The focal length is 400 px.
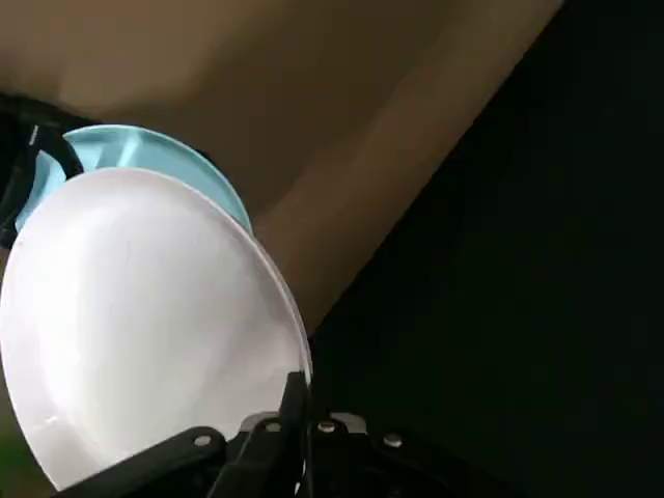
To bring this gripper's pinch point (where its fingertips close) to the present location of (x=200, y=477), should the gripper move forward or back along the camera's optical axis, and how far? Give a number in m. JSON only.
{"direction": "back", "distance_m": 0.059}

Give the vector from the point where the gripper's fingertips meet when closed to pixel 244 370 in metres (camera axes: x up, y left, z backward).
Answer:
(0.002, 0.030, -0.018)

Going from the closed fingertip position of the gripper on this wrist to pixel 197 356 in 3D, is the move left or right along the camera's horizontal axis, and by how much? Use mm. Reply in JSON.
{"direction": "left", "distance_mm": 54}

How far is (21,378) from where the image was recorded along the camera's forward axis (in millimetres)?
193

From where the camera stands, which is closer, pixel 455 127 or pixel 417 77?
pixel 417 77

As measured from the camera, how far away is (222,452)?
103 mm

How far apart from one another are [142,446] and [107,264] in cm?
9.1

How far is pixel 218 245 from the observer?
0.164 metres

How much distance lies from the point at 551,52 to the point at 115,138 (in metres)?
0.569

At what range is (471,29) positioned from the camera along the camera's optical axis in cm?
48.2

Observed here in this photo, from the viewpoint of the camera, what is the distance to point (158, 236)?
0.172 metres

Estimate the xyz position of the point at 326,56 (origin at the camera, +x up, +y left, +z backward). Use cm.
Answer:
(19.1, 0.7, -39.2)

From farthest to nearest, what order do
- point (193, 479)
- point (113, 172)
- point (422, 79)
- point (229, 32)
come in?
point (422, 79), point (229, 32), point (113, 172), point (193, 479)

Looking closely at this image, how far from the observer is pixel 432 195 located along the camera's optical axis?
658mm

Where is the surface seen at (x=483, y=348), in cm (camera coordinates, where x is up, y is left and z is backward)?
(-14.4, -22.2, -59.0)

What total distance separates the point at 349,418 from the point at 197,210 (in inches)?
3.86

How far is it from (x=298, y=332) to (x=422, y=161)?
0.516 m

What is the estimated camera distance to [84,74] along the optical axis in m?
0.287

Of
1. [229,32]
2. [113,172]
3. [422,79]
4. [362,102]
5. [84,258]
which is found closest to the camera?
[113,172]

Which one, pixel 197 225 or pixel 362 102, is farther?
pixel 362 102

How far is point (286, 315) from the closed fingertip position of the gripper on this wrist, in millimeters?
31

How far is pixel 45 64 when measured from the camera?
270mm

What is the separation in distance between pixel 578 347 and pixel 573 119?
30.2cm

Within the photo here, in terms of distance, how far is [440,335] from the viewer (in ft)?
2.082

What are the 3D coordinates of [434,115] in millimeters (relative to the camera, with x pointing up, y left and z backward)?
(187, -140, -555)

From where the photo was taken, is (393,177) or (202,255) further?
(393,177)

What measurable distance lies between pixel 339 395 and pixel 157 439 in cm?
59.3
